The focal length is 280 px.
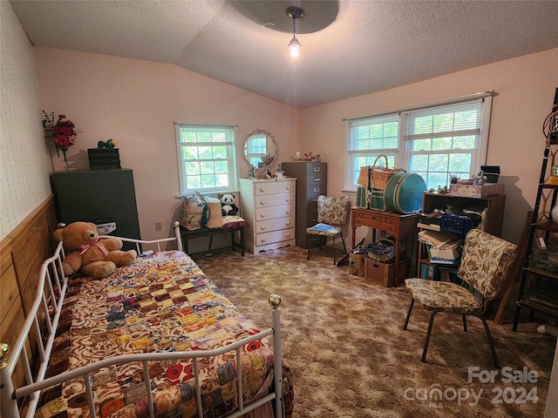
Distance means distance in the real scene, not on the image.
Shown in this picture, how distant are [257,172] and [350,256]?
5.85 feet

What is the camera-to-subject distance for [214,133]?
13.6 feet

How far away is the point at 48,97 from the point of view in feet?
10.0

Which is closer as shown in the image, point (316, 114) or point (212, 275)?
point (212, 275)

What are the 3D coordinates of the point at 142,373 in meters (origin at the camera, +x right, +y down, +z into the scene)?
(-0.58, 0.69, 1.19)

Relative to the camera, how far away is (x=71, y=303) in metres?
1.77

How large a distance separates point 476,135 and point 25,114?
393 centimetres

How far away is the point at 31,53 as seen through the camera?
2814mm

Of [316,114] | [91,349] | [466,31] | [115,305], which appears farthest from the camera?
[316,114]

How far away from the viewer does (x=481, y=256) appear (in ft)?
6.52

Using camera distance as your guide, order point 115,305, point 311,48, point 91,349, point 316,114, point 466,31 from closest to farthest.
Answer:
point 91,349 < point 115,305 < point 466,31 < point 311,48 < point 316,114

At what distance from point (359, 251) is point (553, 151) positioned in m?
1.94

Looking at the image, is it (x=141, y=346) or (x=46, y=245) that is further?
(x=46, y=245)

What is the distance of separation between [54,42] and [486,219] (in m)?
4.43

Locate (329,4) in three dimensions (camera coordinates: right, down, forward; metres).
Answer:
(0.37, -1.50, 2.07)

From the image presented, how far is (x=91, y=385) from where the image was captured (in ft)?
3.70

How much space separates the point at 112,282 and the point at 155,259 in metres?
0.44

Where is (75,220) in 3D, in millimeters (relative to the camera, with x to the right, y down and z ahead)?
(-2075, 120, 2873)

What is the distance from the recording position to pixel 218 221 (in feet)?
12.5

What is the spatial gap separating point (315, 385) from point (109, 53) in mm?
3910

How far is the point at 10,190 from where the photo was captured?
155 cm

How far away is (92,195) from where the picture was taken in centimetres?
292

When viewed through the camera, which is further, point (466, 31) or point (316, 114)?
point (316, 114)
